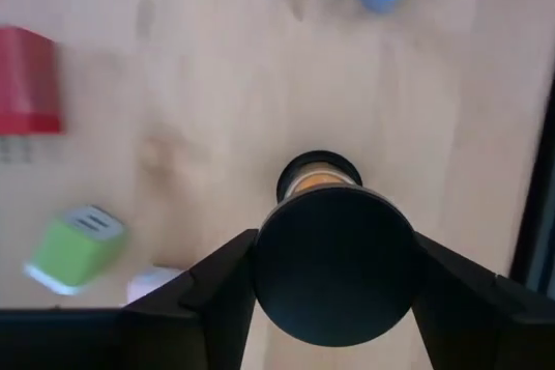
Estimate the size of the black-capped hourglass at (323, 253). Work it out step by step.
True span ≈ 4.7 cm
Edges: (276, 206), (394, 324)
Span in the image = √((394 - 276)² + (324 - 206)²) = 167 px
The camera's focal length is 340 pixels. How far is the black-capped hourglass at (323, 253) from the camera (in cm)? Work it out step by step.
Depth = focal length × true span / span in the image = 340 × 4.7 / 167 = 9.6 cm
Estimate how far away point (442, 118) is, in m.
0.194
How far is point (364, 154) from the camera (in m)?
0.198
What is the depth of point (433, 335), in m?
0.083
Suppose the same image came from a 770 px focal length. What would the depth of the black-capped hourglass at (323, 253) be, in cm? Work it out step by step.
Depth = focal length × true span / span in the image = 770 × 4.7 / 167 = 21.7 cm
